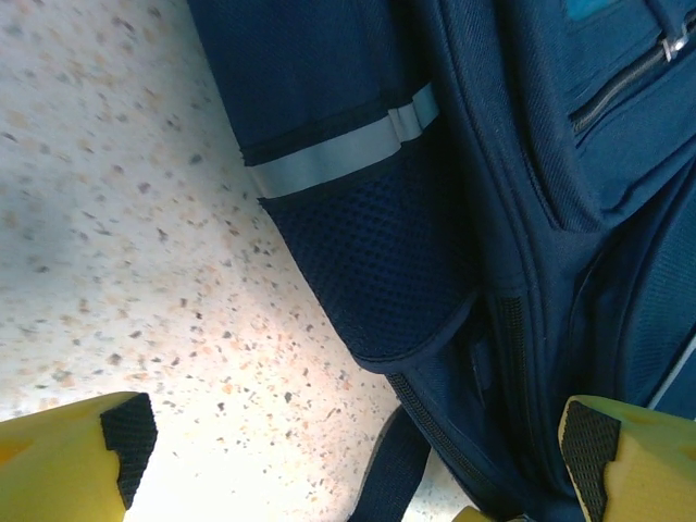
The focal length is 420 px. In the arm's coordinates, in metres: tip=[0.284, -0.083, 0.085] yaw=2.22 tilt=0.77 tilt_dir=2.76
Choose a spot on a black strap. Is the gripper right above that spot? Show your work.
Black strap: at (397, 473)
Spot straight below the gripper: (222, 340)
Offset right in the picture ≈ 0.082 m
Offset up in the picture ≈ -0.080 m
Picture right, in the arm's axes = (cos(yaw), sin(yaw)) = (cos(2.22), sin(2.22)) = (-0.605, 0.797)
Picture up, in the arm's axes = (-sin(yaw), cos(yaw)) = (-0.797, -0.605)
Move = offset right * picture right + offset up * picture up = 0.082 * (-0.605, 0.797) + (-0.080) * (-0.797, -0.605) = (0.014, 0.114) m
Goal = tip + move = (0.284, -0.083) + (0.014, 0.114) = (0.298, 0.031) m
Length of the move = sqrt(0.014^2 + 0.114^2) = 0.115 m
Lined up (within 0.02 m)? 0.115 >= 0.02, so no
